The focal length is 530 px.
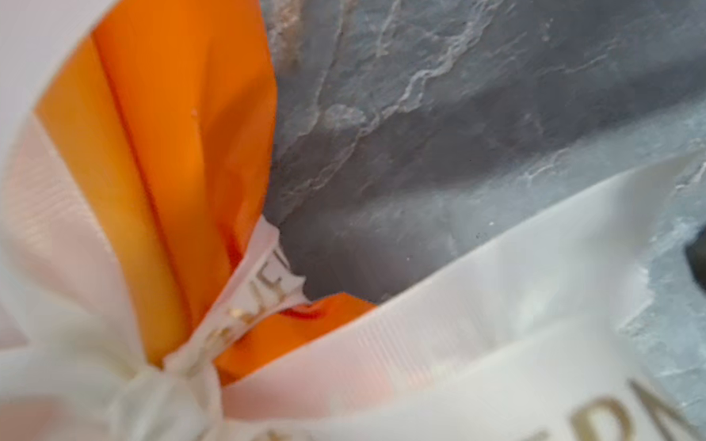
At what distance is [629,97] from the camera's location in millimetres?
142

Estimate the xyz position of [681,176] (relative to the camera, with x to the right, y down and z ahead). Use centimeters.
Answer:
(9.0, -1.1, 14.4)

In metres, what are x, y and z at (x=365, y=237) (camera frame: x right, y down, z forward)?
(0.004, 0.004, 0.140)

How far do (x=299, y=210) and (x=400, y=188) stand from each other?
0.027m

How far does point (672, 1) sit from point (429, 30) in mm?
66

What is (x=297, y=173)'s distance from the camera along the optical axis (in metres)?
0.136

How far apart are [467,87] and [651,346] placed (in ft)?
0.286

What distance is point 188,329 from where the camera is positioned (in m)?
0.088

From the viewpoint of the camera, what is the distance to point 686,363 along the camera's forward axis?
152mm

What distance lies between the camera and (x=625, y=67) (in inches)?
5.57

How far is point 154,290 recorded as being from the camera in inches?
3.23

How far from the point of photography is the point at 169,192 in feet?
0.276

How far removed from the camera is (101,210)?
0.250ft

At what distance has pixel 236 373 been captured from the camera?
88 millimetres

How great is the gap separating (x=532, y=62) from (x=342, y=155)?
0.179ft

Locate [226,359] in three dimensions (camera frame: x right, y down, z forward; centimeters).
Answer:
(-2.1, 2.2, 9.0)
